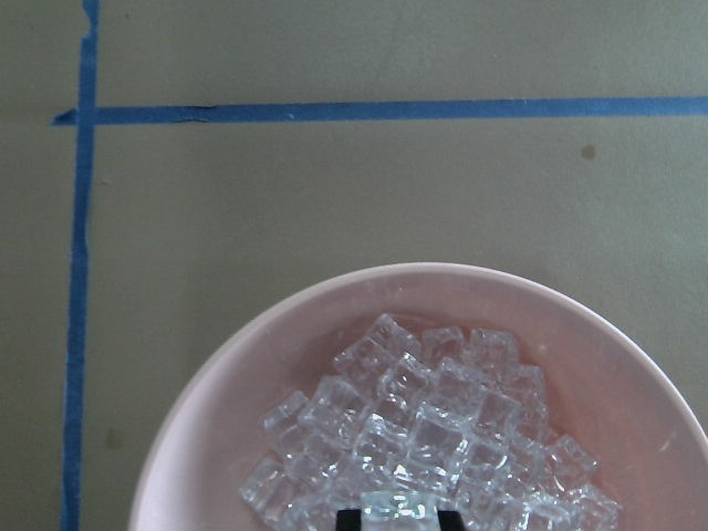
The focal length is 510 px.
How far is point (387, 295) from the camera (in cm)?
19.9
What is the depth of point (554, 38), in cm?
28.7
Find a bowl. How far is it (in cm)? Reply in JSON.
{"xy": [611, 398], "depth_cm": 19.8}
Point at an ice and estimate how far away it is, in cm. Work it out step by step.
Location: (446, 342)
Opposite edges: (422, 349), (466, 343)
Size in the image = √((466 − 422)² + (349 − 343)²) = 44 px
Actual size ≈ 2.0 cm
Depth = focal length × actual size / size in the image = 510 × 2.0 / 44 = 23.2 cm
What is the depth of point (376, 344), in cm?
23.0
